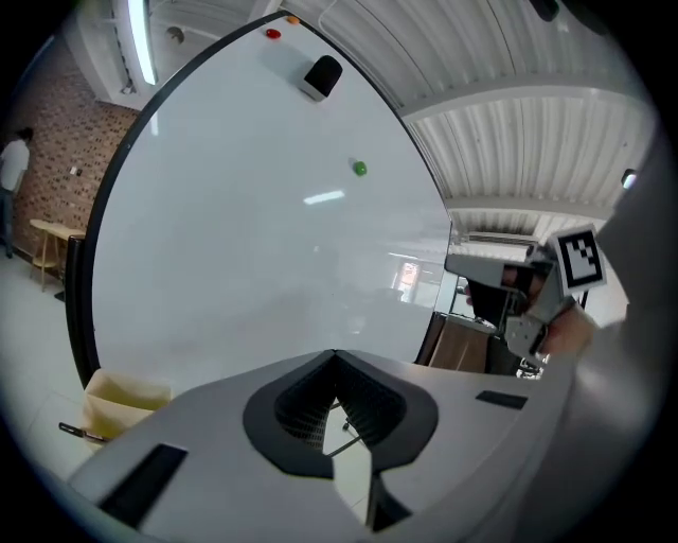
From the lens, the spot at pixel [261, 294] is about 219 millimetres away.
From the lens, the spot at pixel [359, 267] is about 350 millimetres away.
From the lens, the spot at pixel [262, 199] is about 197 millimetres away.
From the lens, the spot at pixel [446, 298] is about 4694 millimetres away.
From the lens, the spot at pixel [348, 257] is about 320 millimetres away.
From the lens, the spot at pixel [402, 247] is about 465 millimetres away.
